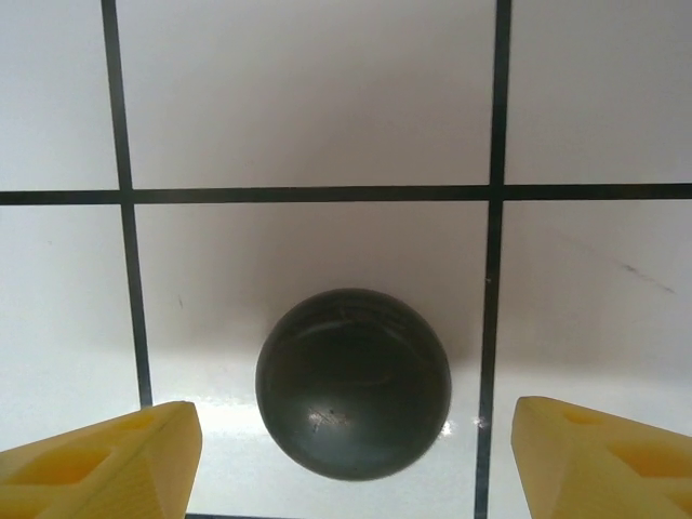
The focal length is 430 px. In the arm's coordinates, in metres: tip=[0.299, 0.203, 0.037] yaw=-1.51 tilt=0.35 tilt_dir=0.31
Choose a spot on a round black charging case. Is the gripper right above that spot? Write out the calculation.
Round black charging case: at (354, 381)
Going straight down, the gripper lands at: (358, 399)
Error right in the image ~ -0.001 m
Error up in the image ~ 0.005 m
Image right, in the arm's axes = (cos(yaw), sin(yaw)) = (cos(-1.51), sin(-1.51)) = (0.061, -0.998)
Image up, in the arm's axes = (-sin(yaw), cos(yaw)) = (0.998, 0.061)
Move = error right * image right + error up * image up = -0.001 * (0.061, -0.998) + 0.005 * (0.998, 0.061) = (0.005, 0.001) m
Goal = tip + move = (0.299, 0.203) + (0.005, 0.001) = (0.304, 0.204) m
Distance to move = sqrt(0.005**2 + 0.001**2) = 0.005 m
Lined up (within 0.02 m)? 0.005 < 0.02, so yes
